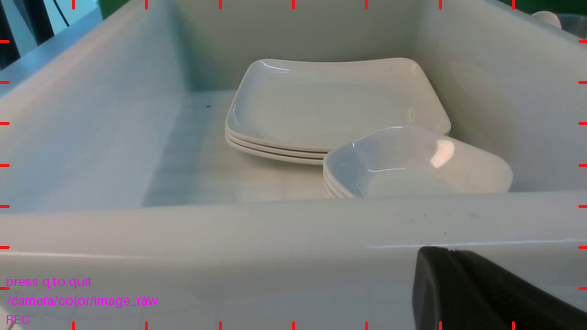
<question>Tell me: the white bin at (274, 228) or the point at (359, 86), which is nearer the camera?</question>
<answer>white bin at (274, 228)</answer>
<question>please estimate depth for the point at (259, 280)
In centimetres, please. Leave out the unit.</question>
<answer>14.3</answer>
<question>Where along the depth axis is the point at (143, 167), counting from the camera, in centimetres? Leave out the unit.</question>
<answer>40.0</answer>
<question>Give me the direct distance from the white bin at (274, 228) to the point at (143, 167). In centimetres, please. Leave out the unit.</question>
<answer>29.2</answer>
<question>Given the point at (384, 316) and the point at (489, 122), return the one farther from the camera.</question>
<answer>point at (489, 122)</answer>
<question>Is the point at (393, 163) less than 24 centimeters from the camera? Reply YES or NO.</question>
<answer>NO</answer>
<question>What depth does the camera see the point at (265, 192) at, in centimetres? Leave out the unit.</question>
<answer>39.1</answer>
